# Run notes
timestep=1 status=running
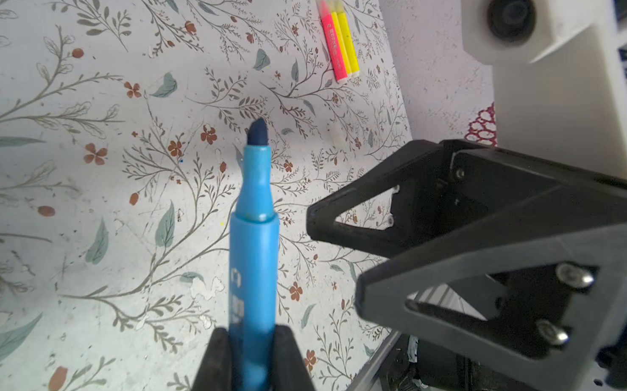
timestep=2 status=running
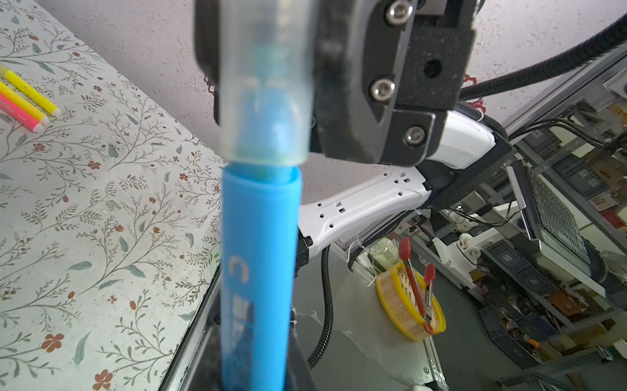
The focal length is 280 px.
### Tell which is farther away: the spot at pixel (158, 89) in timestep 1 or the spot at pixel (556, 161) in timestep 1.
spot at pixel (158, 89) in timestep 1

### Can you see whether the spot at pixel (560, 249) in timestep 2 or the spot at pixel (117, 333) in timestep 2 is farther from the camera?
spot at pixel (560, 249) in timestep 2

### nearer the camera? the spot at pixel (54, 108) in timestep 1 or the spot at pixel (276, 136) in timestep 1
spot at pixel (54, 108) in timestep 1

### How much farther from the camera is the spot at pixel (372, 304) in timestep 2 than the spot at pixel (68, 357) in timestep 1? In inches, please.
23.7

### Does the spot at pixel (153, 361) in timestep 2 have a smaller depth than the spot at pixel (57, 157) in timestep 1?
Nope

